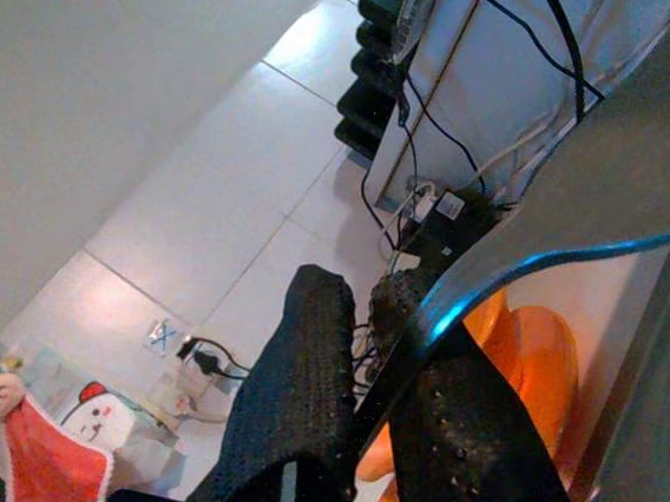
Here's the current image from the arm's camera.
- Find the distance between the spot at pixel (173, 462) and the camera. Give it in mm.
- Estimated at 817 mm.
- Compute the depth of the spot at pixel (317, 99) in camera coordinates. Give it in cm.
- About 103.8 cm.
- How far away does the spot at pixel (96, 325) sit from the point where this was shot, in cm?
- Somewhere near 86.5 cm.
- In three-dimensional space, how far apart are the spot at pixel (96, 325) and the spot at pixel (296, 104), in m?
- Around 0.605 m.
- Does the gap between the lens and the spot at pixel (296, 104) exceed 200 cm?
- no
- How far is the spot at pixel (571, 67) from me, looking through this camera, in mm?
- About 469 mm.
